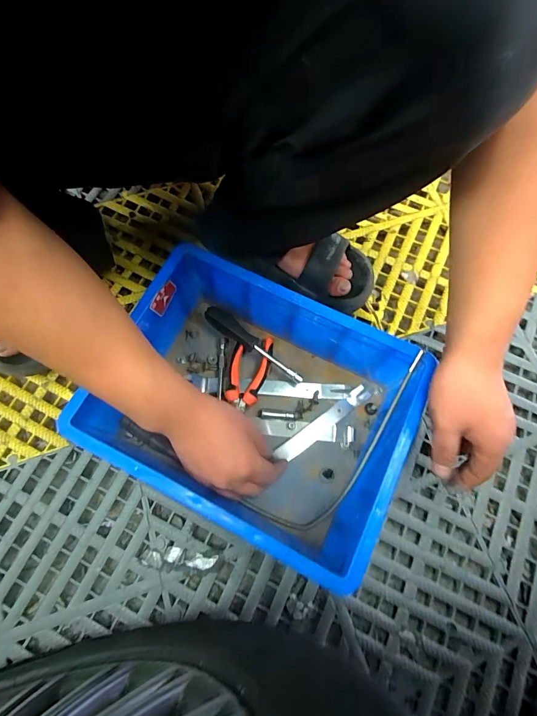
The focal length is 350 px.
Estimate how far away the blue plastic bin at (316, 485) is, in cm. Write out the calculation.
Opposite edges: (72, 396), (369, 564)
Real size: about 42.2 cm
Apparent size = sqrt((369 - 72)^2 + (564 - 396)^2) = 341 px
Depth = focal length * real size / apparent size = 350 * 42.2 / 341 = 43.3 cm
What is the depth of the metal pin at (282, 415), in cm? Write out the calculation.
Opposite edges: (256, 414), (302, 417)
Real size: about 6.3 cm
Apparent size = sqrt((302 - 256)^2 + (417 - 414)^2) = 46 px
Depth = focal length * real size / apparent size = 350 * 6.3 / 46 = 47.9 cm
